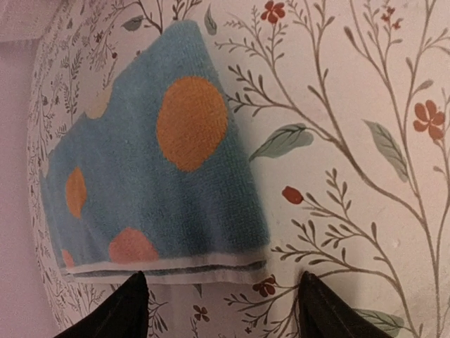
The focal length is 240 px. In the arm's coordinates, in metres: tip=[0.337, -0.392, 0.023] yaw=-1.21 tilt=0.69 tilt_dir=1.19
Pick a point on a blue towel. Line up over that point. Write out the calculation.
Blue towel: pixel (166, 133)
Spot straight below the gripper: (242, 272)
Offset right in the image: about -0.042 m
Offset up in the image: about 0.069 m
Image right, in the arm's axes = (cos(yaw), sin(yaw)) = (cos(-1.21), sin(-1.21)) = (0.353, -0.936)
Image up, in the arm's axes = (-sin(yaw), cos(yaw)) = (0.936, 0.353)
Move = offset right * image right + offset up * image up = -0.042 * (0.353, -0.936) + 0.069 * (0.936, 0.353) = (0.050, 0.064) m
Goal = tip + move = (0.337, -0.392) + (0.050, 0.064) = (0.387, -0.328) m
Distance to move = sqrt(0.050^2 + 0.064^2) = 0.081 m
Lined up before the move (within 0.02 m)? 0.081 >= 0.02, so no
